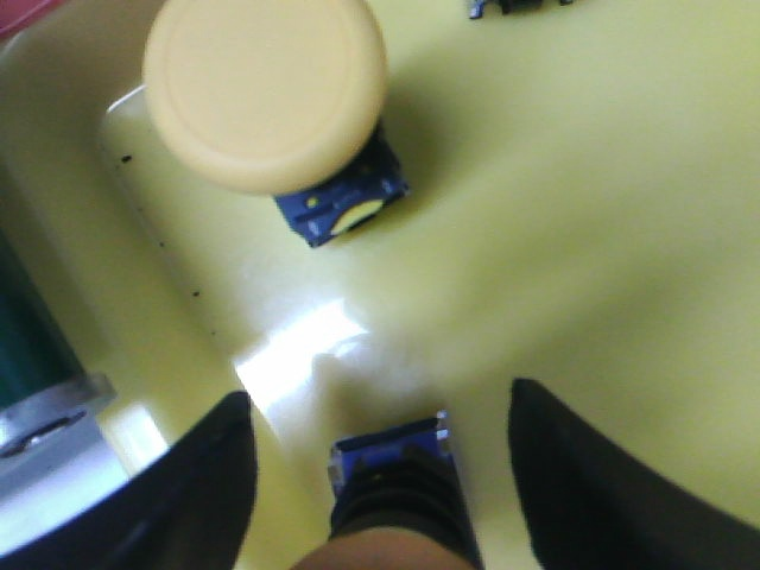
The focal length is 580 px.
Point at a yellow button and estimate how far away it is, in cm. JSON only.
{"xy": [265, 89], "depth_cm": 9.1}
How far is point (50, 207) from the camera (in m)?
0.142
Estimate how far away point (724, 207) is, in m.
0.159
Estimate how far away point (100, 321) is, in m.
0.135
